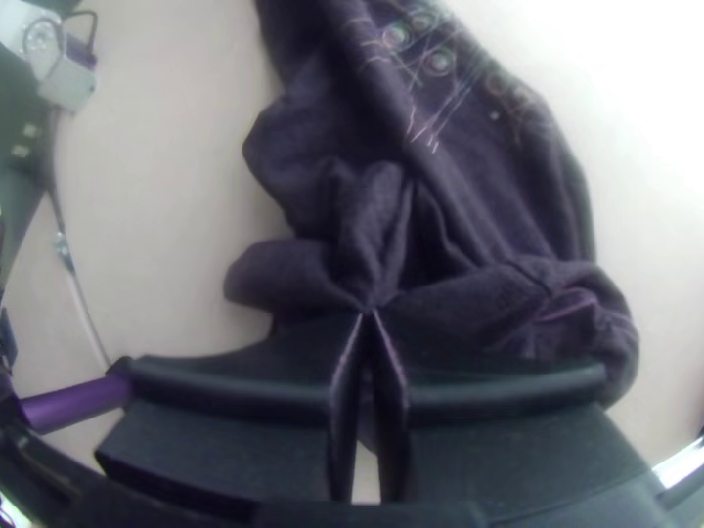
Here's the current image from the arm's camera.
Q: Tell me if the surface at (132, 158) is beyond 600 millimeters from the camera. Return JSON.
A: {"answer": false}
Q: What's the distance between the surface at (640, 252) and the surface at (370, 56) in millimetres? Return JSON.
A: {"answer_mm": 204}
Q: Range to the surface at (640, 252) in millimetres? Return JSON.
A: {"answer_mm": 154}
